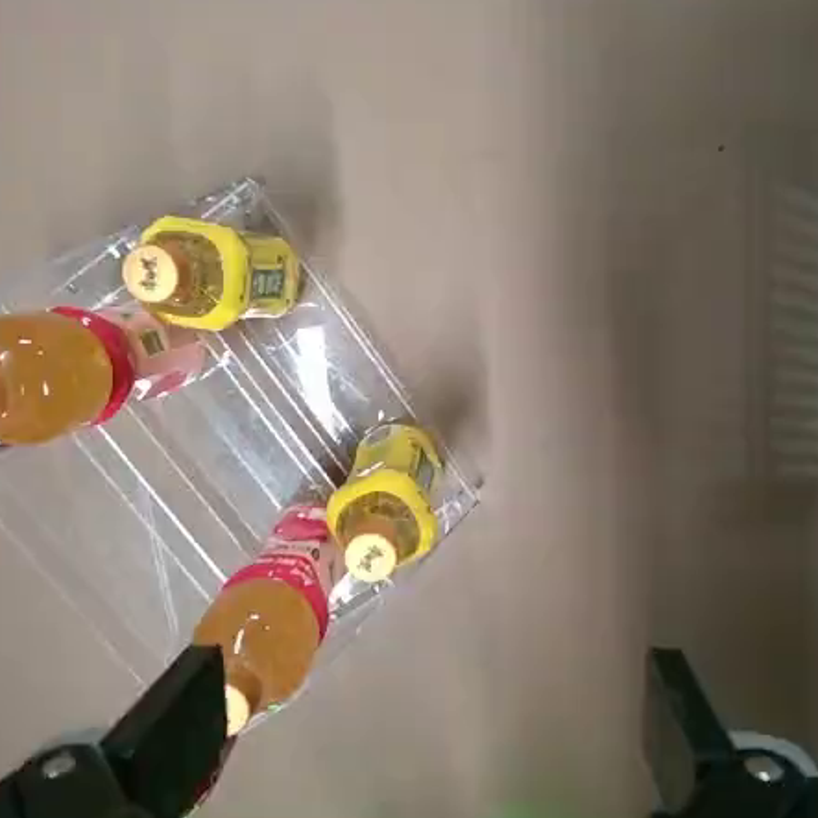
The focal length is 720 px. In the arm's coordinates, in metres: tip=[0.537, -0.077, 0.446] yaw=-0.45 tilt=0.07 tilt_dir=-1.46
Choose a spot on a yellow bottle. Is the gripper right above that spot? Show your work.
Yellow bottle: pixel (207, 276)
Spot straight below the gripper: (456, 388)
Gap right in the image ~ -0.133 m
Gap up in the image ~ 0.088 m
Image right, in the arm's axes = (cos(yaw), sin(yaw)) = (cos(-0.45), sin(-0.45)) = (0.900, -0.435)
Image up, in the arm's axes = (-sin(yaw), cos(yaw)) = (0.435, 0.900)
Move = gap right * image right + gap up * image up = -0.133 * (0.900, -0.435) + 0.088 * (0.435, 0.900) = (-0.081, 0.137) m
New position = tip + move = (0.537, -0.077) + (-0.081, 0.137) = (0.456, 0.060) m
Distance to move = sqrt((-0.081)**2 + 0.137**2) = 0.159 m
Lined up (within 0.02 m)? 0.159 >= 0.02, so no
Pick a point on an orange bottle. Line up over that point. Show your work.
Orange bottle: pixel (41, 372)
Spot straight below the gripper: (456, 388)
Gap right in the image ~ -0.191 m
Gap up in the image ~ 0.043 m
Image right, in the arm's axes = (cos(yaw), sin(yaw)) = (cos(-0.45), sin(-0.45)) = (0.900, -0.435)
Image up, in the arm's axes = (-sin(yaw), cos(yaw)) = (0.435, 0.900)
Move = gap right * image right + gap up * image up = -0.191 * (0.900, -0.435) + 0.043 * (0.435, 0.900) = (-0.153, 0.122) m
New position = tip + move = (0.537, -0.077) + (-0.153, 0.122) = (0.384, 0.045) m
Distance to move = sqrt((-0.153)**2 + 0.122**2) = 0.196 m
Lined up before the move (within 0.02 m)? 0.196 >= 0.02, so no
